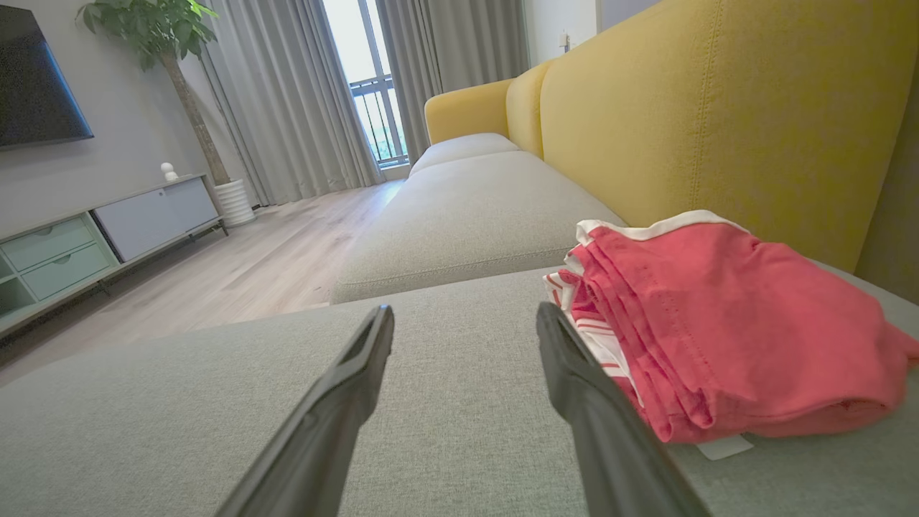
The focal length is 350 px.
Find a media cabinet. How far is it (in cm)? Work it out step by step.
Pixel: (107, 229)
Edges: (81, 210), (111, 276)
Size in the image = sqrt((111 - 81)^2 + (276 - 210)^2) = 72 px
Actual size: about 36.1 cm
Depth = focal length * actual size / size in the image = 350 * 36.1 / 72 = 175.5 cm
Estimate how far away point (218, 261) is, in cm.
213.9
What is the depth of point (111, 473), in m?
0.243
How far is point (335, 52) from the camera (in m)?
3.138
